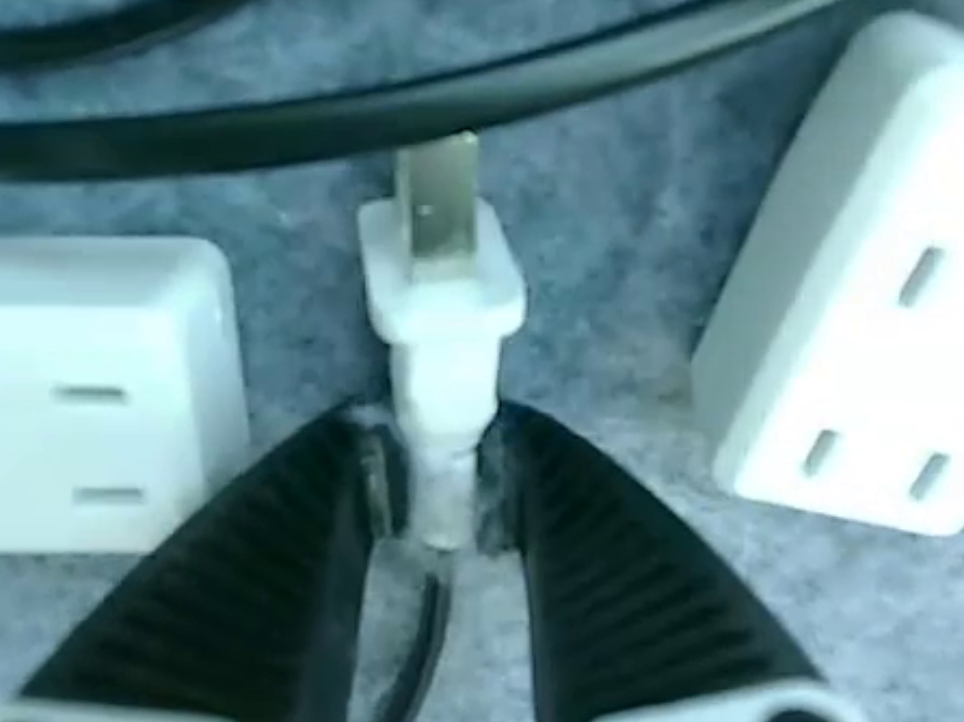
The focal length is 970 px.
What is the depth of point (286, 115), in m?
0.080
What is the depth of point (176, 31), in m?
0.100
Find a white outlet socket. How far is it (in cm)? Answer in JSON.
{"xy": [7, 394], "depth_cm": 10.2}
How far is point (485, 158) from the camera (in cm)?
10.7
